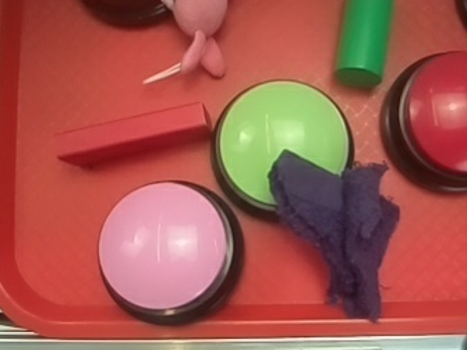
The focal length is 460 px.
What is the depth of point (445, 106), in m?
0.27
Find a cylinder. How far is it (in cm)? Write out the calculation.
Pixel: (365, 28)
Opposite edges: (342, 26), (389, 34)
Size in the image = √((389 - 342)² + (34 - 26)²) = 48 px
Actual size ≈ 2.9 cm
Distance from the camera = focal length × actual size / size in the image = 460 × 2.9 / 48 = 27.8 cm
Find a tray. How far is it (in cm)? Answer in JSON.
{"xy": [18, 169], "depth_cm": 29.0}
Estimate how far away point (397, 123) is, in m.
0.28
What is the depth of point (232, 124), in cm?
26.4
